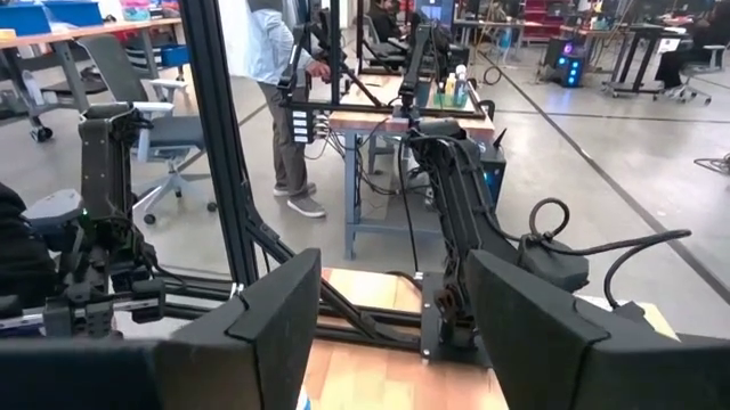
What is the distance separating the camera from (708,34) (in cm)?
465.6

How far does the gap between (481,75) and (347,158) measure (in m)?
5.001

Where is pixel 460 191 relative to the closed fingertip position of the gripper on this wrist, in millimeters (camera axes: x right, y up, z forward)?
(129, 33, 423)

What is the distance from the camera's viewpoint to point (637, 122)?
14.634ft

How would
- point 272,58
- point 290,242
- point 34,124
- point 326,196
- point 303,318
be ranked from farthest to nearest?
point 34,124 → point 326,196 → point 290,242 → point 272,58 → point 303,318

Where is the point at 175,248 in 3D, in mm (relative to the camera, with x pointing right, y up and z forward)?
(-1128, -280, 2212)

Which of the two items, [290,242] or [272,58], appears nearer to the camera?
[272,58]

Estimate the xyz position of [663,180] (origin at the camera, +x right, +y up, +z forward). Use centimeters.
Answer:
(254.5, 18.3, 311.1)

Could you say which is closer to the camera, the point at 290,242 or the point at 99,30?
the point at 290,242

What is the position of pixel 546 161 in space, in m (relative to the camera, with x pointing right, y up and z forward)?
(1.722, 0.385, 3.458)

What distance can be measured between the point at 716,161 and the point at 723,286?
2.185 m

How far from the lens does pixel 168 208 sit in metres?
2.598

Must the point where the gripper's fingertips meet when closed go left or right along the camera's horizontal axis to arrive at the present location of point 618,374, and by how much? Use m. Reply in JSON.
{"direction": "right", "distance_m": 0.026}

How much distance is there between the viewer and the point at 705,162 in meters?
3.445

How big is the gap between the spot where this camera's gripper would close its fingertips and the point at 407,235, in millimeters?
1976

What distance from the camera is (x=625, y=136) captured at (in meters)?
4.031

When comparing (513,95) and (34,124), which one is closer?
(34,124)

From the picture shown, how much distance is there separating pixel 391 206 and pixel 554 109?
3713 millimetres

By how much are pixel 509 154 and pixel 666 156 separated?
1.508 metres

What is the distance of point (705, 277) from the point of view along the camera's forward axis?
206.7 cm

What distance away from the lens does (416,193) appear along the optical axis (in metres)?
2.394

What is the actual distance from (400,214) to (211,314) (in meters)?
2.132

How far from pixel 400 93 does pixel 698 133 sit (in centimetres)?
424.0

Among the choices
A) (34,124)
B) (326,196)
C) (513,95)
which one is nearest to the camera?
(326,196)

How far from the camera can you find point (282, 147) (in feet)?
7.972

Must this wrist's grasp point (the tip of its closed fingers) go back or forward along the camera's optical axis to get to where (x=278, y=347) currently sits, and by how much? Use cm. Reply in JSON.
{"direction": "back", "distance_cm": 4.0}

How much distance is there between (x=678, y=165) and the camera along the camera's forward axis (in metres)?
3.361
